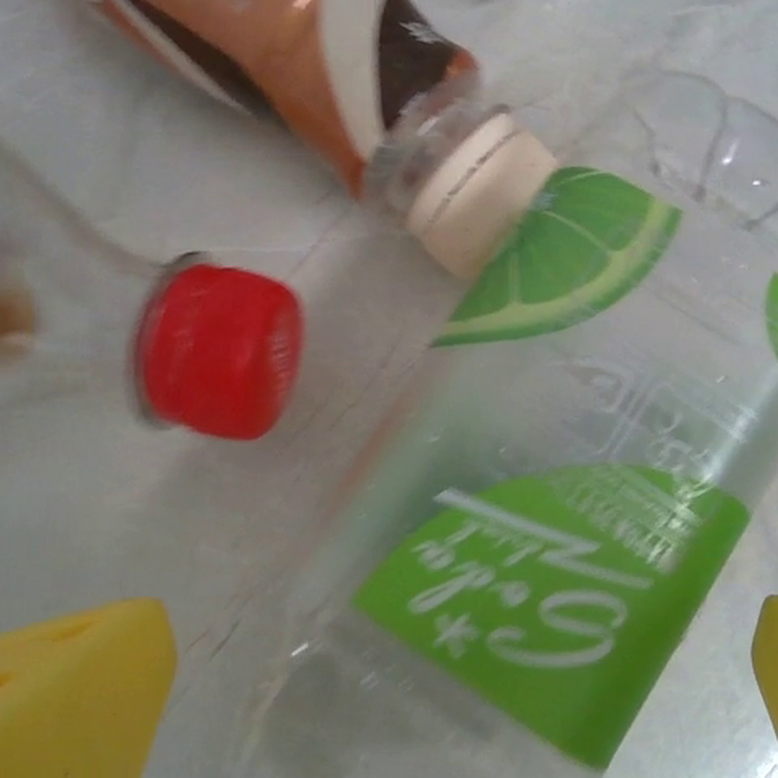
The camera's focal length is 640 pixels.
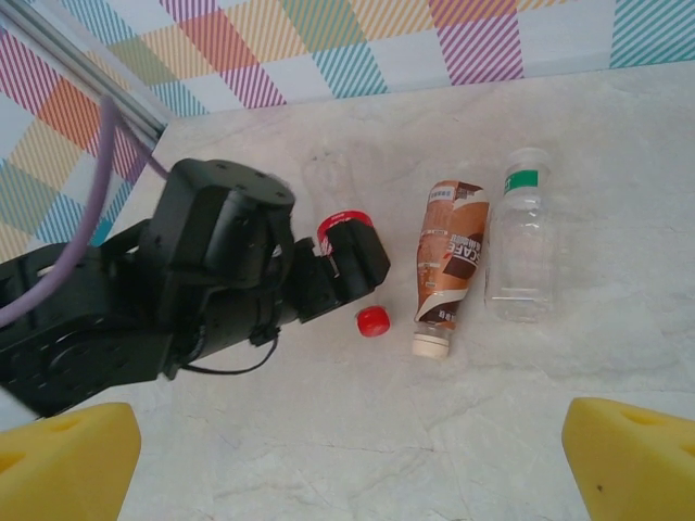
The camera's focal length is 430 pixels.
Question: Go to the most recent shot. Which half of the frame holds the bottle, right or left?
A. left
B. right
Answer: B

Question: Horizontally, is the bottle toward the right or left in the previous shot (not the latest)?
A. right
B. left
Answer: A

